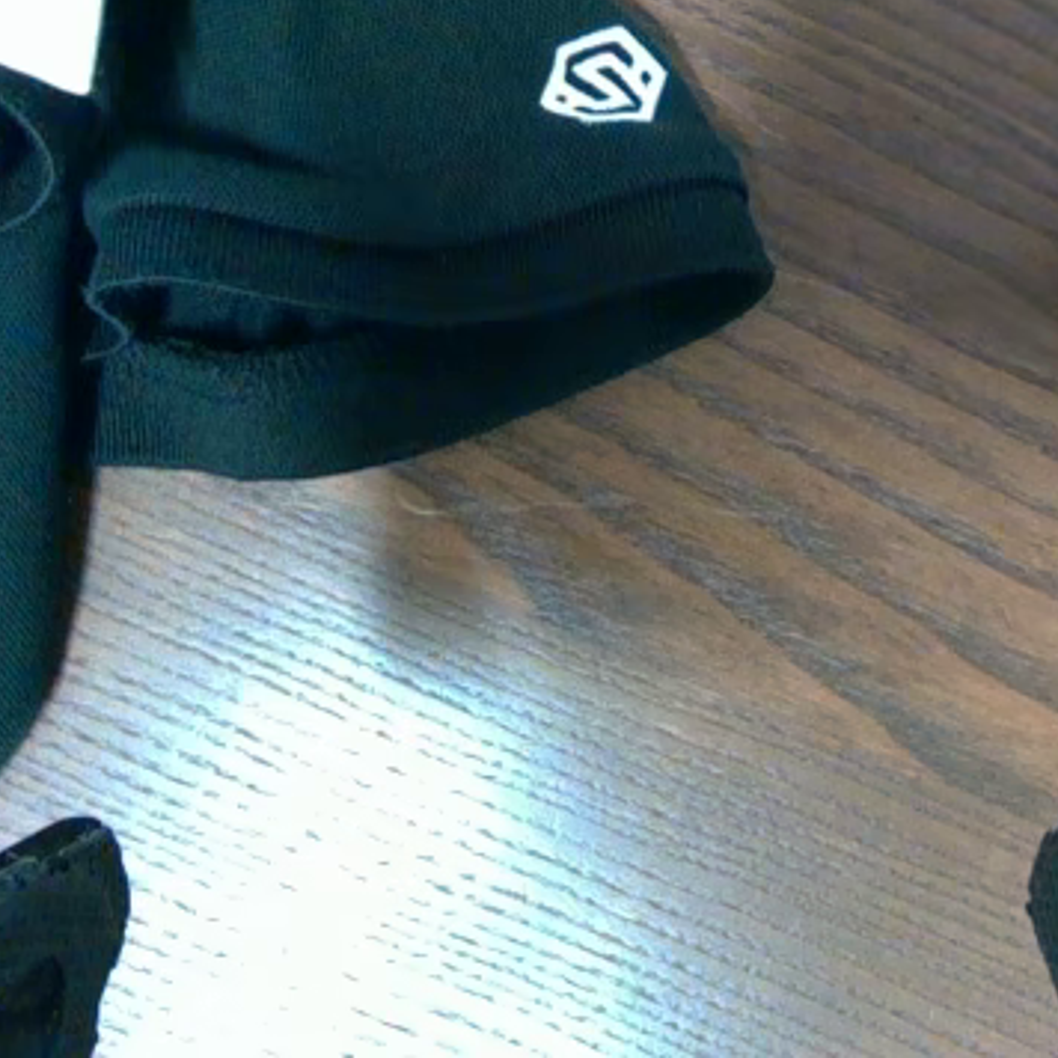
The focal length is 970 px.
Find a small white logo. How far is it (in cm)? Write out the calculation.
Position in the image: (607, 78)
Edge pixels: (558, 61), (660, 92)
Size in the image = sqrt((660 - 558)^2 + (92 - 61)^2) = 107 px
Actual size: about 1.6 cm
Depth = focal length * actual size / size in the image = 970 * 1.6 / 107 = 14.5 cm
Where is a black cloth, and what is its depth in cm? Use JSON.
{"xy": [257, 268], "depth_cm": 14.2}
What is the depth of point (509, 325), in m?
0.150
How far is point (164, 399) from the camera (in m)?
0.155
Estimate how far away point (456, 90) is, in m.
0.146
